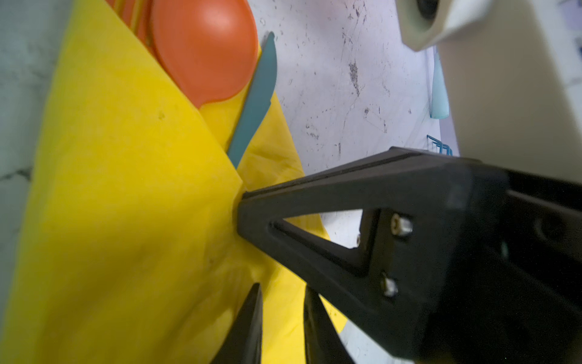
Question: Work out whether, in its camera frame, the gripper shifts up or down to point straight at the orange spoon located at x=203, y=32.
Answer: up

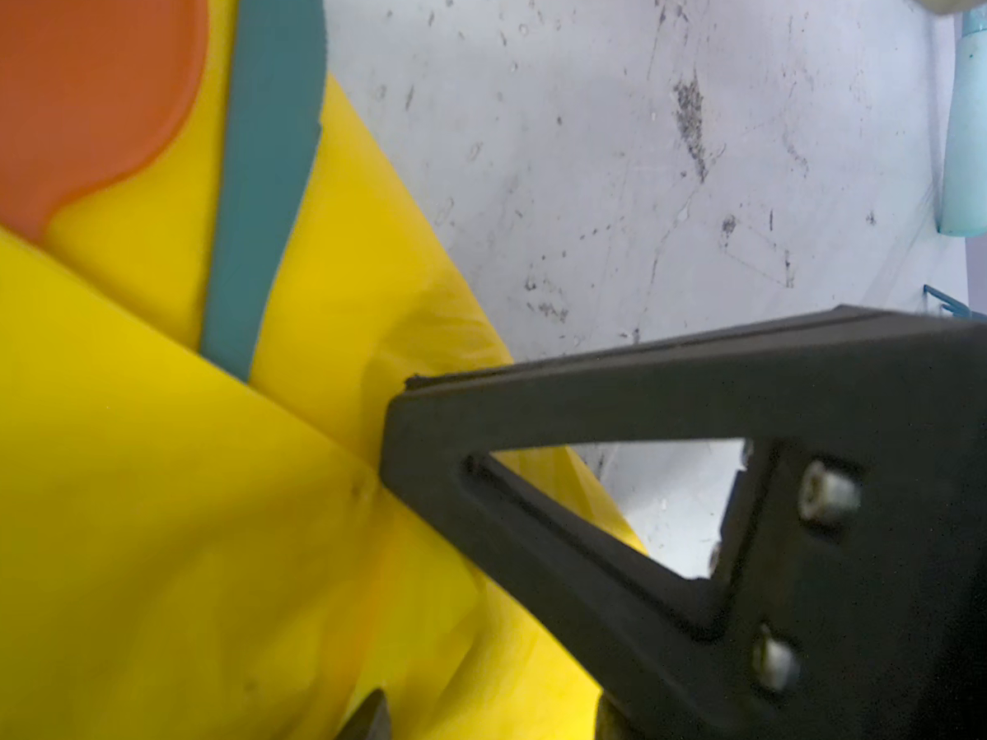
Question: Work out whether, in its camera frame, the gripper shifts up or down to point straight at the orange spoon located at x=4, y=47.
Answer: up

